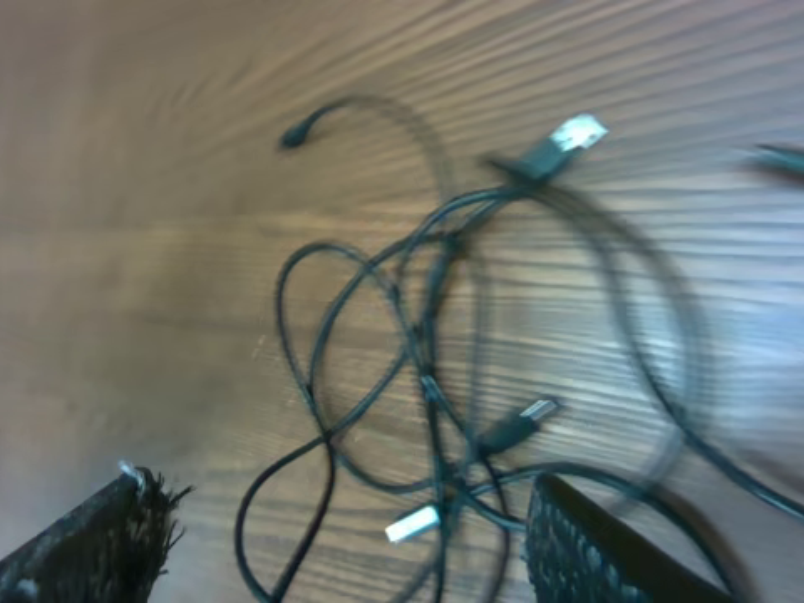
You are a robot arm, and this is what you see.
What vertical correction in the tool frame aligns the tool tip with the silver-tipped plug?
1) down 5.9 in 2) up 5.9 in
1) down 5.9 in
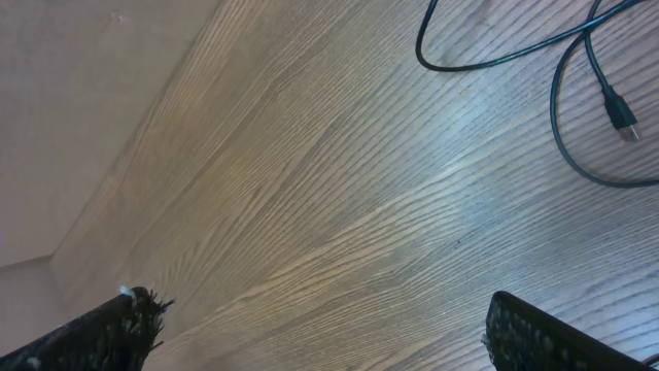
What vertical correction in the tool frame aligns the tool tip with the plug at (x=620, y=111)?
up 0.4 in
